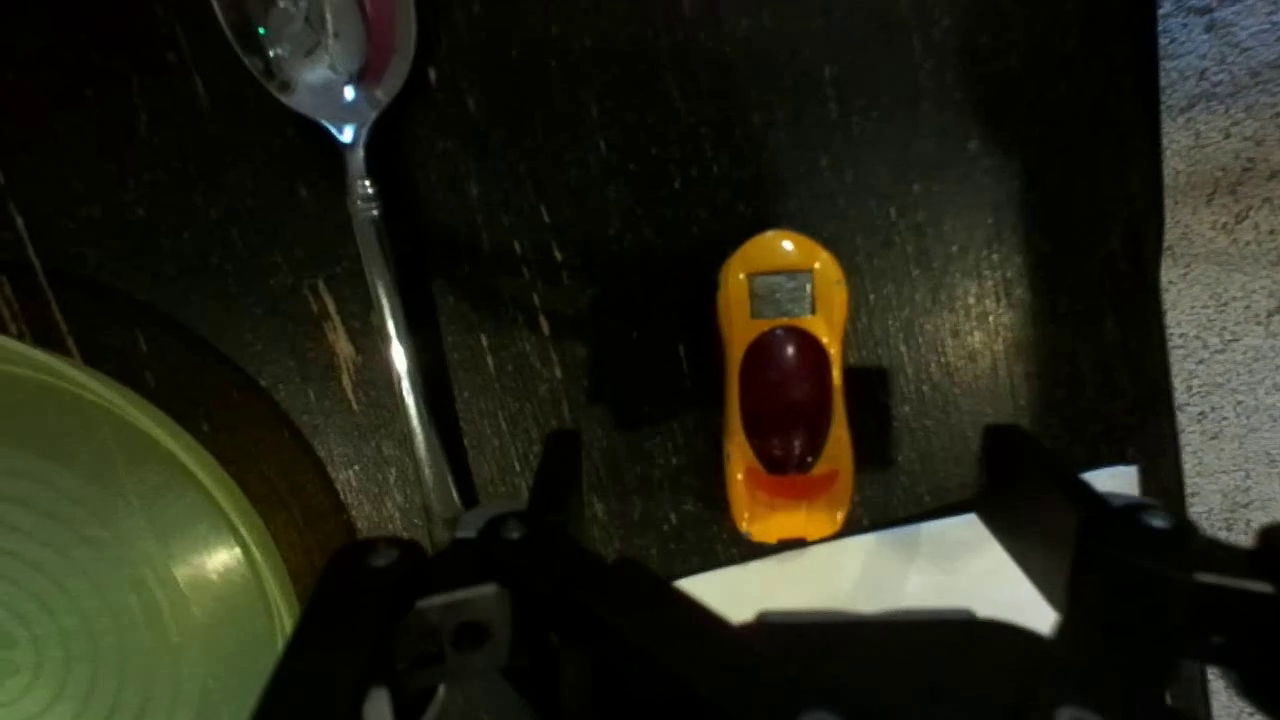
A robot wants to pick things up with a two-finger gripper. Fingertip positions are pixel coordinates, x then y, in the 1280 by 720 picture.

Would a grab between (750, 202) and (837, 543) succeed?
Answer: Yes

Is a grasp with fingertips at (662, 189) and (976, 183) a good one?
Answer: No

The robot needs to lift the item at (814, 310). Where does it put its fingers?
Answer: [[674, 384], [879, 379]]

